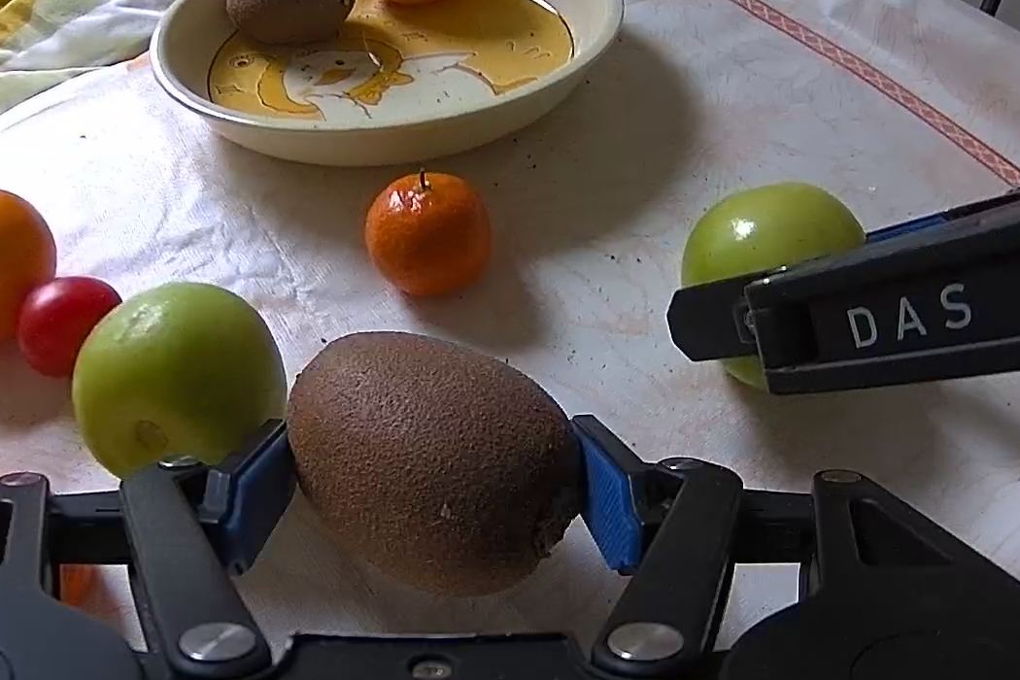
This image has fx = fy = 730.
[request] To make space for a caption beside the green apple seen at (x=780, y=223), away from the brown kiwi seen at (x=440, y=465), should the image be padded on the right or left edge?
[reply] Right.
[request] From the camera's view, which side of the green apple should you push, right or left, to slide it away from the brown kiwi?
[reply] Left.
